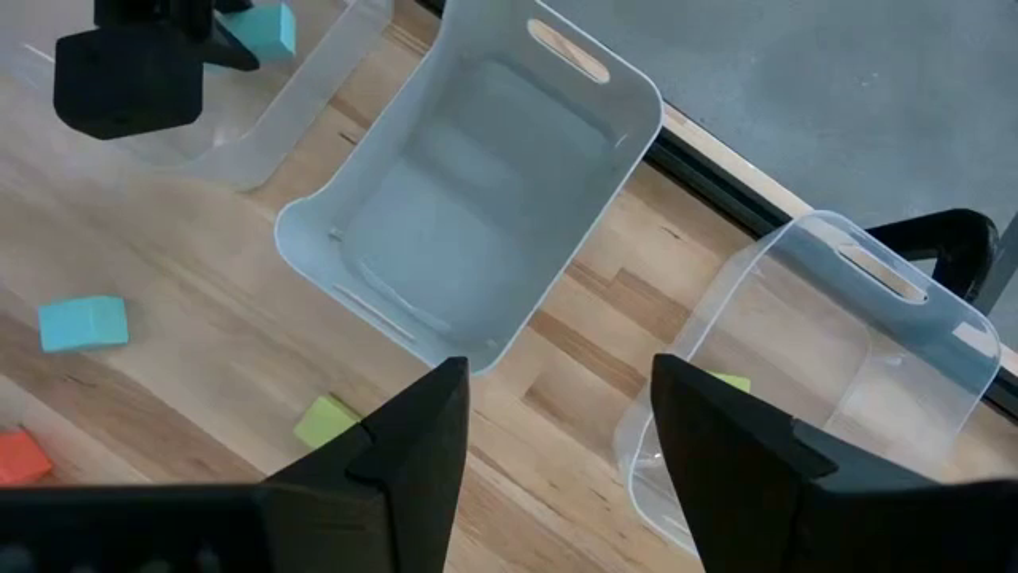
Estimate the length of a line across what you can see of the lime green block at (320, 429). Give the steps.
Physical size: about 3.4 cm
Opposite edges: (307, 445), (342, 404)
Apparent size = sqrt((342 - 307)^2 + (445 - 404)^2) = 54 px
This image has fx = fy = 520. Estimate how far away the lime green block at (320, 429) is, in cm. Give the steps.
Distance = focal length * physical size / apparent size = 520 * 3.4 / 54 = 32.7 cm
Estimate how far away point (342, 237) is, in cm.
34.9
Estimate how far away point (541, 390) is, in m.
0.355
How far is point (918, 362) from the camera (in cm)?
36.3
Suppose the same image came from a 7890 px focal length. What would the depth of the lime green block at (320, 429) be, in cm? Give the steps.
Distance = focal length * physical size / apparent size = 7890 * 3.4 / 54 = 496.8 cm
